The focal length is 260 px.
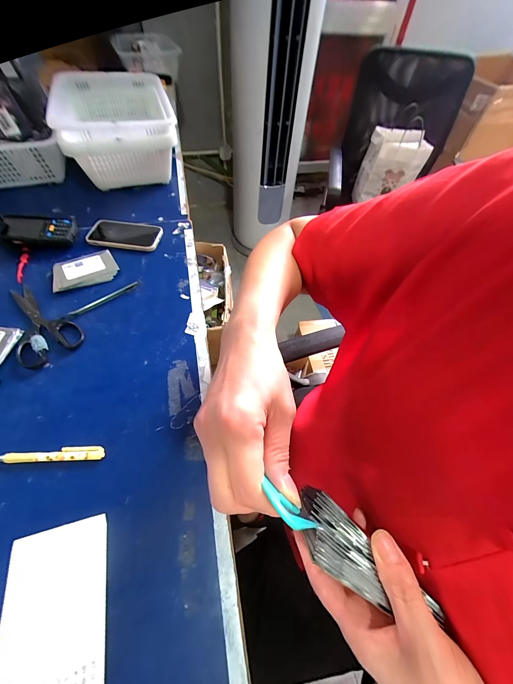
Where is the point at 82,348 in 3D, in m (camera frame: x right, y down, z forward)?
(-0.288, 0.011, 0.434)

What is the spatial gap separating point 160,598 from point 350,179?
2.006m

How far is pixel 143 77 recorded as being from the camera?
784 millimetres

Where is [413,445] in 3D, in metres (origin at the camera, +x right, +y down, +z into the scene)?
(0.115, 0.075, 0.192)

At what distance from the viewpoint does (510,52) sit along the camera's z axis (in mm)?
1543

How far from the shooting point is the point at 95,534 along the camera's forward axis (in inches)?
12.03

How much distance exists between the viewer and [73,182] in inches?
28.99

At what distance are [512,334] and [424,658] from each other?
0.195 metres

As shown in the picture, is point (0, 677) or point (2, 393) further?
point (2, 393)

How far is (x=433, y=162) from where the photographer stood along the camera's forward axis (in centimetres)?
123.4

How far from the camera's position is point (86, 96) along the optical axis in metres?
0.766

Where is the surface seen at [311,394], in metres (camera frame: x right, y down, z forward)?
(0.110, 0.105, 0.528)

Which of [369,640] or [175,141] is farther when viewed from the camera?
[175,141]

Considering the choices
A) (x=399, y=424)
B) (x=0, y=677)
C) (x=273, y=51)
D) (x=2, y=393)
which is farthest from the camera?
(x=273, y=51)

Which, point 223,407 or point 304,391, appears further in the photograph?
point 304,391

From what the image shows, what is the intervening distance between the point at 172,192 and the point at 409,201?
69.1 cm

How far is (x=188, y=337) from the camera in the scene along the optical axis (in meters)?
0.457

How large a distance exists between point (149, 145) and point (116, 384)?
1.955 feet

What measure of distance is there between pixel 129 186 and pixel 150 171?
2.94 inches

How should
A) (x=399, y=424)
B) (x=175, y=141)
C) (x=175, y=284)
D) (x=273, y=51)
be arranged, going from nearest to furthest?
(x=399, y=424), (x=175, y=284), (x=175, y=141), (x=273, y=51)

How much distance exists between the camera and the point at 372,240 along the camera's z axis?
0.253 meters

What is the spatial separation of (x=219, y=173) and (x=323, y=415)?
207.4 cm

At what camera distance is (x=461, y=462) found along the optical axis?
0.166 m
